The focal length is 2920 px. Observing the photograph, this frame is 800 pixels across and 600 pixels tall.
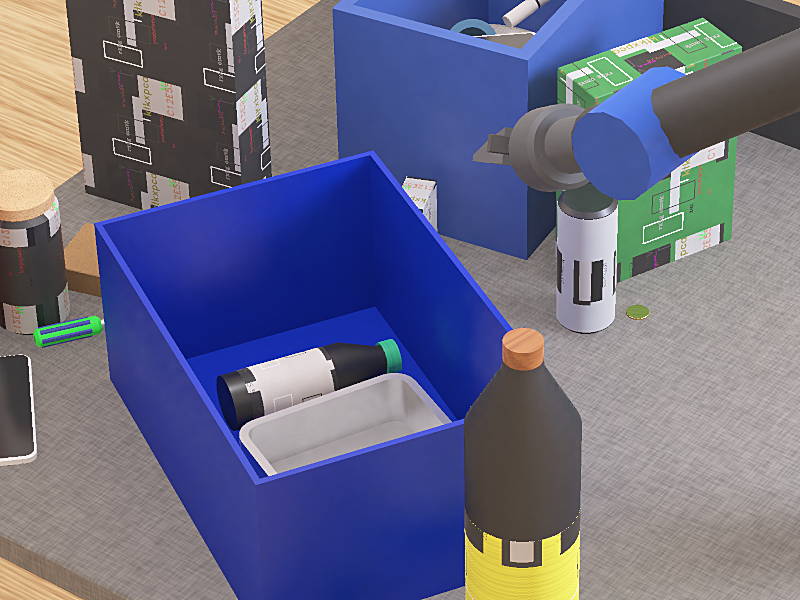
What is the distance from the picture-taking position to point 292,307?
103.57 inches

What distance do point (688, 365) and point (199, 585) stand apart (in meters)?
0.504

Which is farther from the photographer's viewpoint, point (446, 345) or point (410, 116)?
point (410, 116)

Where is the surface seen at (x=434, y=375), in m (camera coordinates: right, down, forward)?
(0.030, 0.066, 2.563)

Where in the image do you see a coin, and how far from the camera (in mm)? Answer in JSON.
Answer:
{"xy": [637, 312], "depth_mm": 2656}

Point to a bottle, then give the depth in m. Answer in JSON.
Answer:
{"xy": [301, 378], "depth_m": 2.518}

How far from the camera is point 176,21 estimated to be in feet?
8.689

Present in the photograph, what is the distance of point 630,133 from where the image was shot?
215.8cm

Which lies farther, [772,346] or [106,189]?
[106,189]

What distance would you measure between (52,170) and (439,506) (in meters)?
2.003

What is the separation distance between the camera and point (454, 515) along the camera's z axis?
2320 millimetres

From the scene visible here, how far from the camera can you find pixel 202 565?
2.397 meters

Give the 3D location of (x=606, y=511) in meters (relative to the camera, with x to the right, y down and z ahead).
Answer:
(0.173, 0.177, 2.440)

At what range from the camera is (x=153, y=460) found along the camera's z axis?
250.6cm

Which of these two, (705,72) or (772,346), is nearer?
(705,72)

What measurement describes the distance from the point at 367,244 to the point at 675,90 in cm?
52.4

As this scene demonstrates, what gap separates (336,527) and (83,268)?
1.717 feet

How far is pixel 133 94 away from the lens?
2726 millimetres

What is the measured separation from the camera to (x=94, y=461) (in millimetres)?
2507
